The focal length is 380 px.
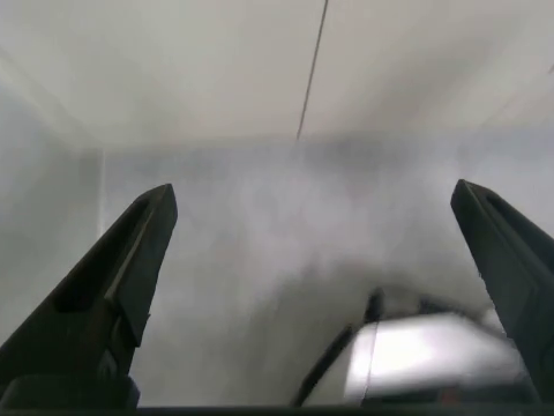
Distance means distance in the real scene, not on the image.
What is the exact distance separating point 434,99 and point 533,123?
1.060ft

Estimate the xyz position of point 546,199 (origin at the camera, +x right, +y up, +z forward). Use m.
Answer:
(0.659, 0.021, 0.899)

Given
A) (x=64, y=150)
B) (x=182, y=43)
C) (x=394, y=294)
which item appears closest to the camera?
(x=182, y=43)

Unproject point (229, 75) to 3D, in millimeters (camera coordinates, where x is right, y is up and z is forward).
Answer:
(-68, 189, 546)

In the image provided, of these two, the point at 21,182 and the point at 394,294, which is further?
the point at 394,294

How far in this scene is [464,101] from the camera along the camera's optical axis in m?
0.702

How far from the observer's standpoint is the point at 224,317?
0.778 meters

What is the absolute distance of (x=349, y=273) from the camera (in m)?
0.811

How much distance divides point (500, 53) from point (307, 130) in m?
0.341

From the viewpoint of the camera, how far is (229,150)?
871mm

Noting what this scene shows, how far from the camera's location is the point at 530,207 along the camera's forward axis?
887 millimetres

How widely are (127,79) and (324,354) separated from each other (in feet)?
2.003

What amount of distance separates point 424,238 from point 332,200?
22.2cm

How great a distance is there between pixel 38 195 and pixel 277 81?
0.412 meters

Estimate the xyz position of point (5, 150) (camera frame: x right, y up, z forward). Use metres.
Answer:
(-0.370, 0.078, 0.524)

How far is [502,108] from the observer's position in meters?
0.747

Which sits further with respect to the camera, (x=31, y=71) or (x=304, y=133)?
(x=304, y=133)

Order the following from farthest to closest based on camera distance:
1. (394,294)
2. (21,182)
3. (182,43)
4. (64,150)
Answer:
(394,294) → (64,150) → (21,182) → (182,43)

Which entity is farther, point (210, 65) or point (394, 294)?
point (394, 294)

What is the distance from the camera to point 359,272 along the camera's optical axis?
2.668 ft

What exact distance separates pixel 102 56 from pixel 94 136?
0.223 m

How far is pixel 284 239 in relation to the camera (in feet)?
2.709

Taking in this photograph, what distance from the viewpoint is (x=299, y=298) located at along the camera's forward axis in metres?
0.793
